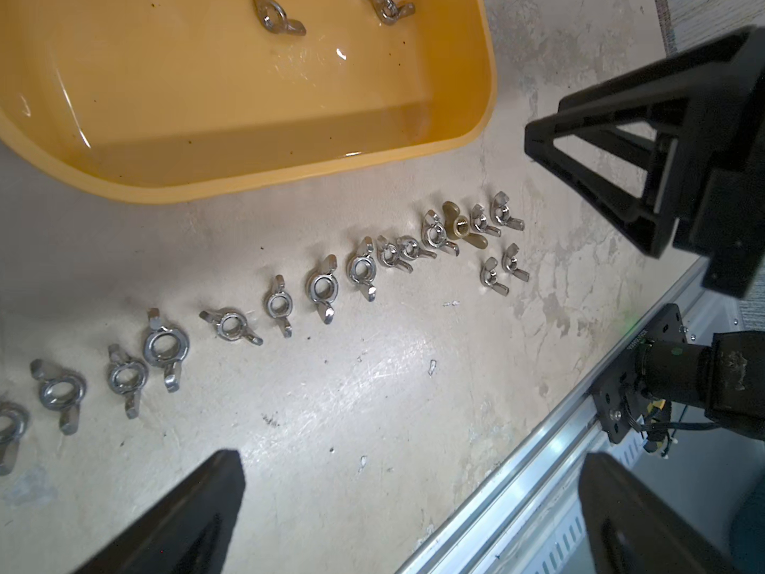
From the hand camera's perspective, the shallow yellow-orange plastic storage box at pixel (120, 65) is offset from the gripper centerline by 0.091 meters up.
To reach the shallow yellow-orange plastic storage box, the hand has to go left.
The forward distance from the fingertips along the gripper's pointing direction to the shallow yellow-orange plastic storage box is 0.144 meters.
